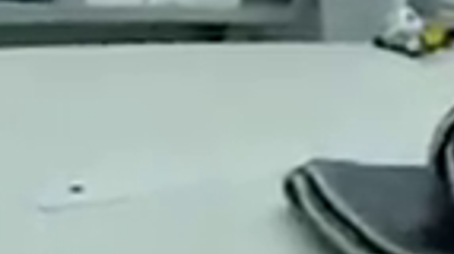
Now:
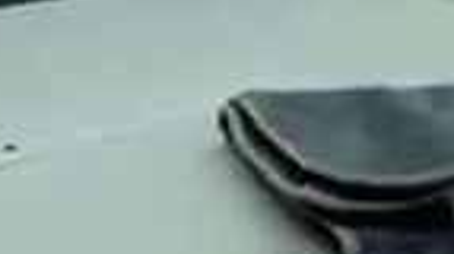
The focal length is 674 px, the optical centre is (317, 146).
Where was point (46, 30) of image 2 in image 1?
[107, 74]
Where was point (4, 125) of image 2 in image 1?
[68, 165]
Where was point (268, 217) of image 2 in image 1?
out of view
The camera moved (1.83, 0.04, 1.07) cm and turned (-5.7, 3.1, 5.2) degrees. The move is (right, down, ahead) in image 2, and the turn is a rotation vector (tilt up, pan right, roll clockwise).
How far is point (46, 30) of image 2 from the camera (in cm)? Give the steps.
Match in image 1: (107, 74)
Lens distortion: too large to triangulate
Depth: about 77.2 cm
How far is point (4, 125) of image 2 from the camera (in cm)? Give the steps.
Match in image 1: (68, 165)
Lens distortion: too large to triangulate
Depth: about 43.9 cm
